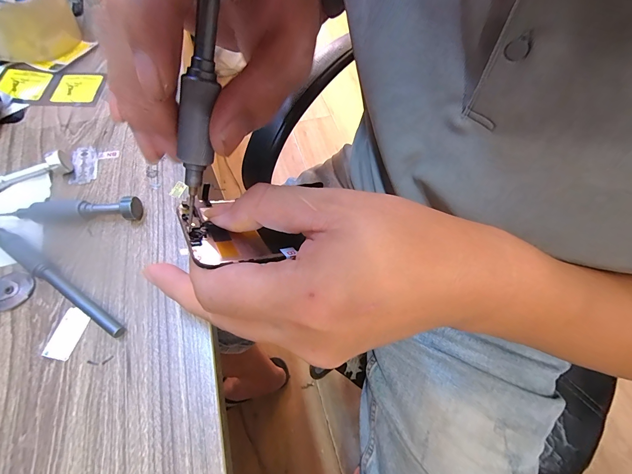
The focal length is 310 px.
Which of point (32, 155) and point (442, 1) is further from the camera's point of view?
point (32, 155)

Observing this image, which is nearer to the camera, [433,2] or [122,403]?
[122,403]

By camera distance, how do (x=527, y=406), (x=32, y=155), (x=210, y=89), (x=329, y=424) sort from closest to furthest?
(x=210, y=89), (x=32, y=155), (x=527, y=406), (x=329, y=424)

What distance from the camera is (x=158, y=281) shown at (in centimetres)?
16.6

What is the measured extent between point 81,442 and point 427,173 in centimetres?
29.6

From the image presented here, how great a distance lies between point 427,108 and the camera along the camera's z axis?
244 mm

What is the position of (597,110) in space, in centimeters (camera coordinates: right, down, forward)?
(14.9, -6.7, 16.3)

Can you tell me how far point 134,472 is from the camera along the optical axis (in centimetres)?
16.6

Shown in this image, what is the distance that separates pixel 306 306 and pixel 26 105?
1.185 feet

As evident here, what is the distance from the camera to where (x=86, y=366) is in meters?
0.19

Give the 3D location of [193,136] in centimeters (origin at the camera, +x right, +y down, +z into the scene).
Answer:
(-5.3, -4.3, 13.3)

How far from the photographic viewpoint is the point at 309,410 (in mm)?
837

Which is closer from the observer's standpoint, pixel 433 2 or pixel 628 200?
pixel 628 200

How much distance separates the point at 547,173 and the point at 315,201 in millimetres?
152

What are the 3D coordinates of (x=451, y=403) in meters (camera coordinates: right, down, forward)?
(0.141, 0.172, 0.320)

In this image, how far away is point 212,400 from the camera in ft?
0.60

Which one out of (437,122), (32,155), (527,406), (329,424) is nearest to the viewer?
(437,122)

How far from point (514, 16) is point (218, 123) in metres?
0.17

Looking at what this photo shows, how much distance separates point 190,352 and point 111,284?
7.7 cm

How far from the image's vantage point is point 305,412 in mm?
834

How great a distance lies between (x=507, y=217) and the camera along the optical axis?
212 millimetres

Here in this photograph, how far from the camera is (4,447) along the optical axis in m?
0.17
